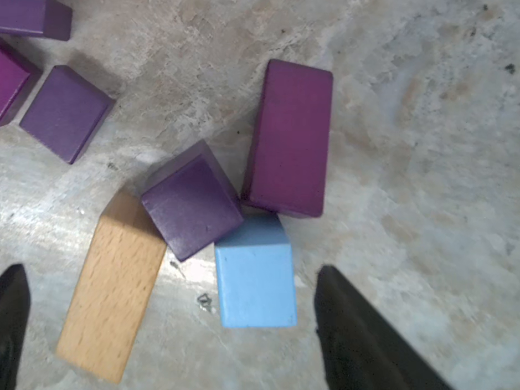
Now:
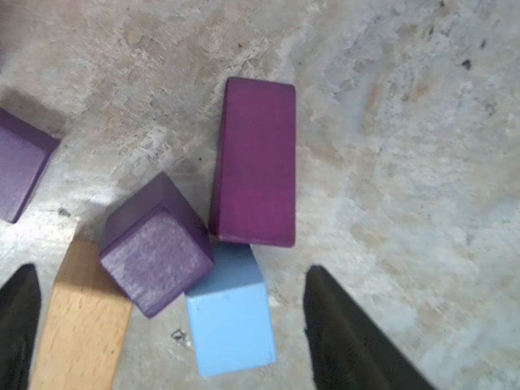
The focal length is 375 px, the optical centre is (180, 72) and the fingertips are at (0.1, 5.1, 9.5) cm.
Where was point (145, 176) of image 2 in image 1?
[187, 142]
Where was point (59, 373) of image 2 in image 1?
[96, 300]
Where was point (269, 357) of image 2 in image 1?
[290, 320]
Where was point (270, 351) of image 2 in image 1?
[292, 316]
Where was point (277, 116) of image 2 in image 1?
[314, 99]
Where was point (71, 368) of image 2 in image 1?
[106, 297]
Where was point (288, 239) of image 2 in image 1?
[316, 210]
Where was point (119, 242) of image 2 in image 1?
[158, 189]
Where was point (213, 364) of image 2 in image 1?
[237, 317]
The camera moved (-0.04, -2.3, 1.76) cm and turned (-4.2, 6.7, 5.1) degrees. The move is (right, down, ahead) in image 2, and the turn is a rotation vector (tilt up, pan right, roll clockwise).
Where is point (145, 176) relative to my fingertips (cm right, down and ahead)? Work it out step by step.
Match in image 1: (187, 142)
Lens distortion: small
Corrected for the turn = (187, 142) rotated by (4.2, -6.7, -5.1) degrees = (148, 115)
Shift in y = 115 - 176 = -61 px
Pixels from centre = 115 - 72 = 43 px
Depth = (focal length * move down - pixels from centre * move ahead) / shift = (375 * (-2.3) - 43 * 1.76) / (-61) = (-862.5 - 75.68) / (-61) = -938.18 / (-61) = 15.4 cm
Right of the camera ~ -1.4 cm
Down from the camera ~ 4.0 cm
Offset = (right, down, depth) - fingertips = (-1.4, 4.0, 15.4) - (0.1, 5.1, 9.5) = (-1.5, -1.1, 5.9) cm
Between the fingers? no
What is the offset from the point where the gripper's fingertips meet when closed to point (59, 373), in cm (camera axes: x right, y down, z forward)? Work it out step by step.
Match in image 1: (96, 300)
Lens distortion: small
Corrected for the turn = (96, 300) rotated by (4.2, -6.7, -5.1) degrees = (73, 278)
Shift in y = 278 - 373 = -95 px
Pixels from centre = 278 - 72 = 206 px
Depth = (focal length * move down - pixels from centre * move ahead) / shift = (375 * (-2.3) - 206 * 1.76) / (-95) = (-862.5 - 362.56) / (-95) = -1225.06 / (-95) = 12.9 cm
Right of the camera ~ -4.1 cm
Down from the camera ~ 9.7 cm
Offset = (right, down, depth) - fingertips = (-4.1, 9.7, 12.9) - (0.1, 5.1, 9.5) = (-4.2, 4.6, 3.4) cm
Between the fingers? no
